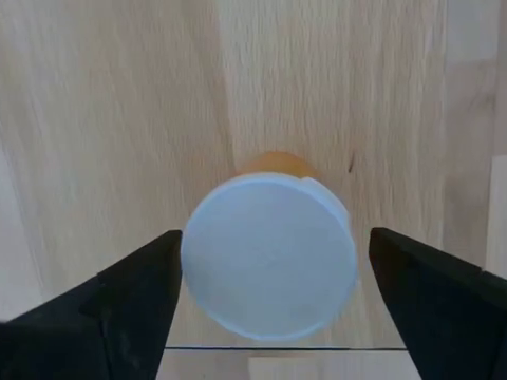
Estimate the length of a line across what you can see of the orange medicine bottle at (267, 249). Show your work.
Physical size ~ 4.5 cm
Edge pixels: (217, 187), (327, 324)
Size in the image = sqrt((327 - 217)**2 + (324 - 187)**2) = 176 px
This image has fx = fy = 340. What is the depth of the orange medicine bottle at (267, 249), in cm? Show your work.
Depth = focal length * physical size / size in the image = 340 * 4.5 / 176 = 8.7 cm
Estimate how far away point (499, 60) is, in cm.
16.7
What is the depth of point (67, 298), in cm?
6.4
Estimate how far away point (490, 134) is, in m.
0.175
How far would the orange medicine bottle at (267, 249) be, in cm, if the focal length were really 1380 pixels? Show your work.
Depth = focal length * physical size / size in the image = 1380 * 4.5 / 176 = 35.3 cm
